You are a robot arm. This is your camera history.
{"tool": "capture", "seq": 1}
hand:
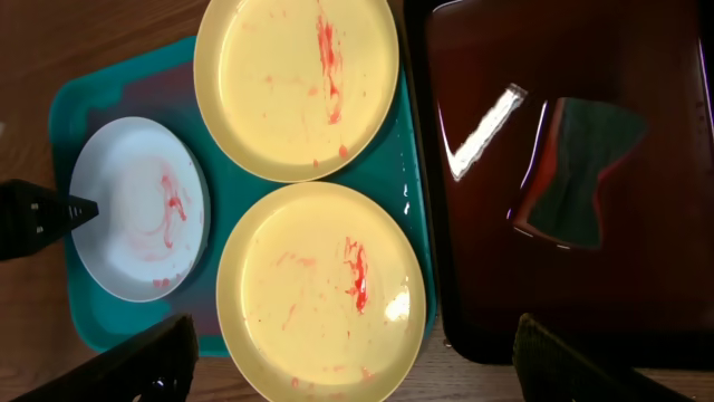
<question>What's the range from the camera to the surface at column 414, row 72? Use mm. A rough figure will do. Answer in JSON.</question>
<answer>{"answer_mm": 276}</answer>
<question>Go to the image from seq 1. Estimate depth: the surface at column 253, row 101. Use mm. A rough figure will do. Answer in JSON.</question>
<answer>{"answer_mm": 323}</answer>
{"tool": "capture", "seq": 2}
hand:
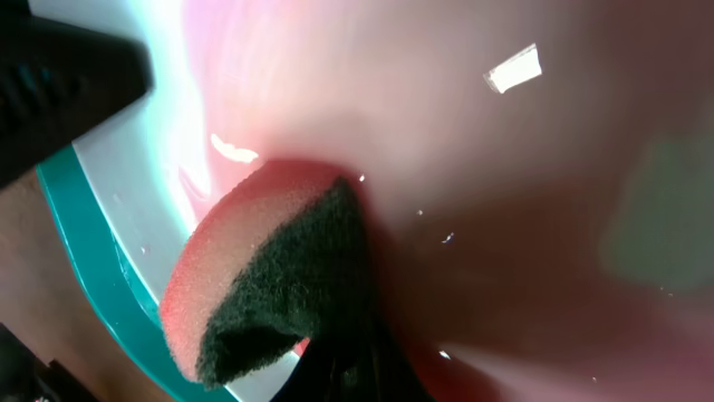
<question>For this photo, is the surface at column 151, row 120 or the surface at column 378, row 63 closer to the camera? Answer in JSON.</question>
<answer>{"answer": "surface at column 378, row 63"}</answer>
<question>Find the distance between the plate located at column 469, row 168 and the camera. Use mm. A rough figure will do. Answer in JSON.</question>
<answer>{"answer_mm": 67}</answer>
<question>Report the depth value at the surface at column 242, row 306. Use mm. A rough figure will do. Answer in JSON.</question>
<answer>{"answer_mm": 75}</answer>
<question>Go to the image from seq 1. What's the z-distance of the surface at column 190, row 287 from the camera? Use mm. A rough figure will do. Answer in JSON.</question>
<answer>{"answer_mm": 367}</answer>
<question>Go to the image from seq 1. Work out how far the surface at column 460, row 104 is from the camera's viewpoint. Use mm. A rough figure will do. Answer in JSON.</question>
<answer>{"answer_mm": 269}</answer>
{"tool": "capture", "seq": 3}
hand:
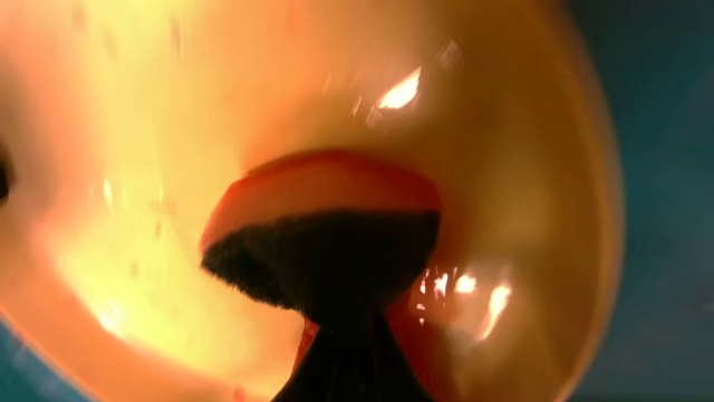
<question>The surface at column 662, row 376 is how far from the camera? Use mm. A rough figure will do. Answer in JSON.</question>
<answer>{"answer_mm": 99}</answer>
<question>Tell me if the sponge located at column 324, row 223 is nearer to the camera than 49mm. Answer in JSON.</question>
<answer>{"answer": false}</answer>
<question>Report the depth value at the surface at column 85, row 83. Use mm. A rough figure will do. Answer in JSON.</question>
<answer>{"answer_mm": 103}</answer>
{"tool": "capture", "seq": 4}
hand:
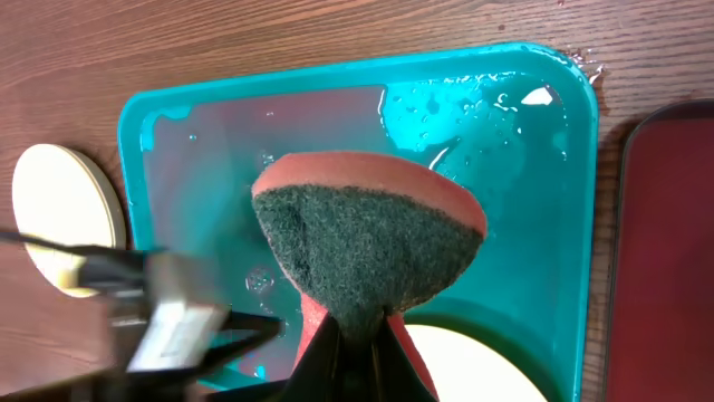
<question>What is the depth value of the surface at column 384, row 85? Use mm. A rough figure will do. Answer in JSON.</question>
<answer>{"answer_mm": 260}</answer>
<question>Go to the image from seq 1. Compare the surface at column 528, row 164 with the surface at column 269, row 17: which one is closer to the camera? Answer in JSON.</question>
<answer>{"answer": "surface at column 528, row 164"}</answer>
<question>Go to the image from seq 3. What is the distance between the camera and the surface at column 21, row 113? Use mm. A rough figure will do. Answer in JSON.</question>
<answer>{"answer_mm": 112}</answer>
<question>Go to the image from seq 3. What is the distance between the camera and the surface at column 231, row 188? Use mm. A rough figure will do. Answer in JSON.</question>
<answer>{"answer_mm": 106}</answer>
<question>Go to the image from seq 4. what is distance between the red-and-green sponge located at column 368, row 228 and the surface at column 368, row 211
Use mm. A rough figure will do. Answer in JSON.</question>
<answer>{"answer_mm": 4}</answer>
